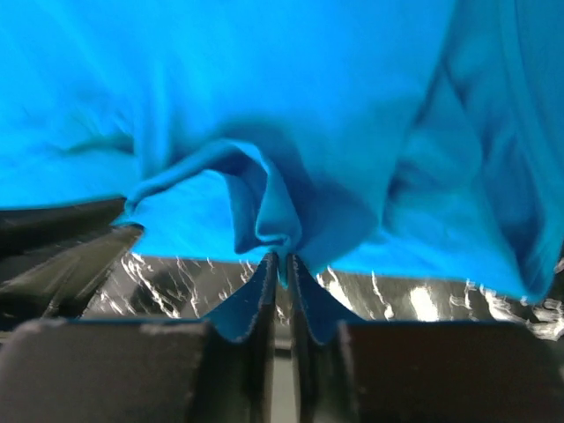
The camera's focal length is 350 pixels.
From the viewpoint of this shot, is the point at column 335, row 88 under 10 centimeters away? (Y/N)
N.
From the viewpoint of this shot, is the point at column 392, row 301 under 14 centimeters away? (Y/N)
N.
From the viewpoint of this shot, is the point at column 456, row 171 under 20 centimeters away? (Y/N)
Y.
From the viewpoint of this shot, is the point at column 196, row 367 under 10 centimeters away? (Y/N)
Y.
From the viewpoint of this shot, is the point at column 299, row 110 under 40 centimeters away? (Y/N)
Y.
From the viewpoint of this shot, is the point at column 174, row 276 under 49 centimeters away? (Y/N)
Y.
